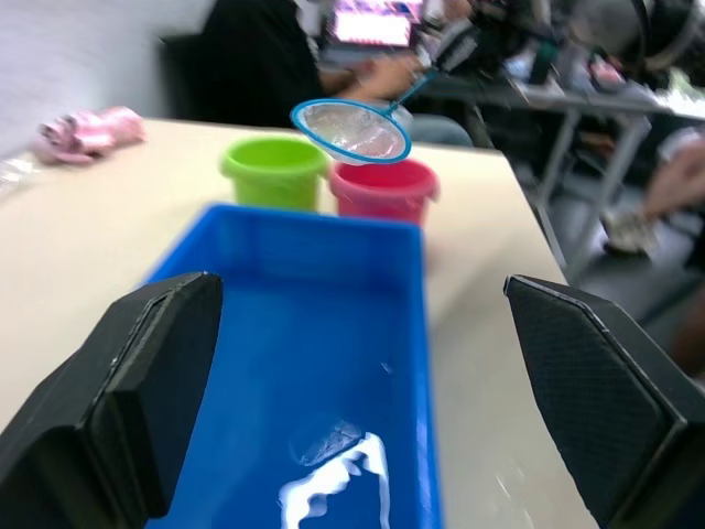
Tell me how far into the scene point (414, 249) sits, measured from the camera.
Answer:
Relative to the camera, point (414, 249) sits at a depth of 13.9 inches.
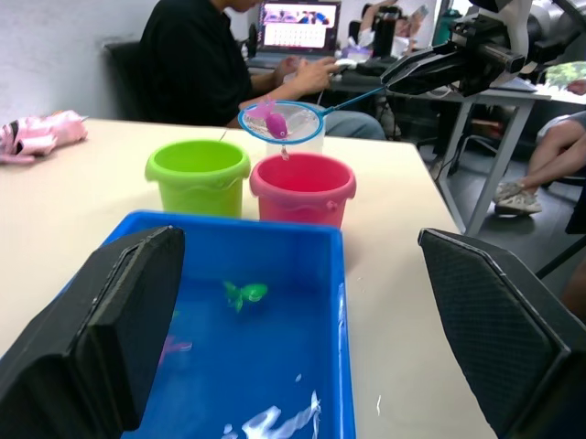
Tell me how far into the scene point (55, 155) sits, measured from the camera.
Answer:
Relative to the camera, point (55, 155) sits at a depth of 25.2 inches.
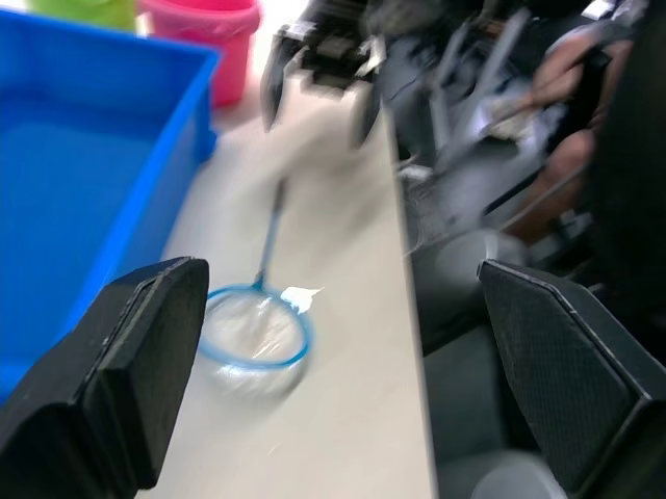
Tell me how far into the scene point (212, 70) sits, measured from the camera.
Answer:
Relative to the camera, point (212, 70) sits at a depth of 12.3 inches.
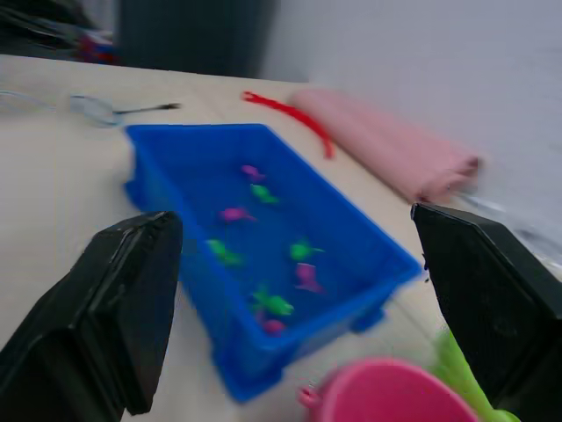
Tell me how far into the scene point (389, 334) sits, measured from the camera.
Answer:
Relative to the camera, point (389, 334) sits at a depth of 13.5 inches.
